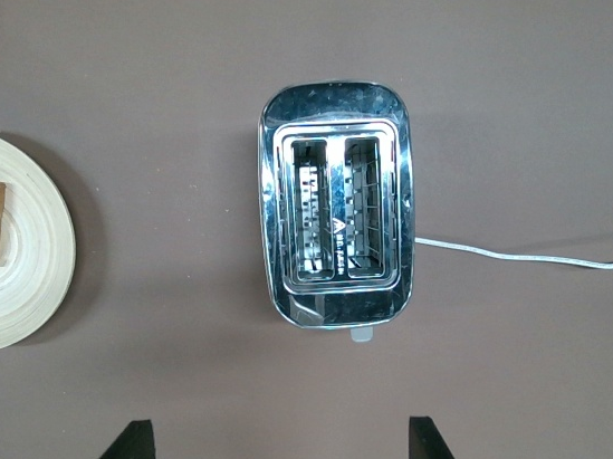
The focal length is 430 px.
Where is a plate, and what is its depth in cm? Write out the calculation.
Position in the image: (1, 303)
Edges: (12, 145), (12, 343)
Span in the image = 343 - 145 = 198 px
Real span ≈ 27.3 cm
Depth = focal length * real span / span in the image = 430 * 27.3 / 198 = 59.3 cm
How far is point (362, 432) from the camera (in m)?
0.665
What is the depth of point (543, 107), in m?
0.600
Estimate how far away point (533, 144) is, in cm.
60.7
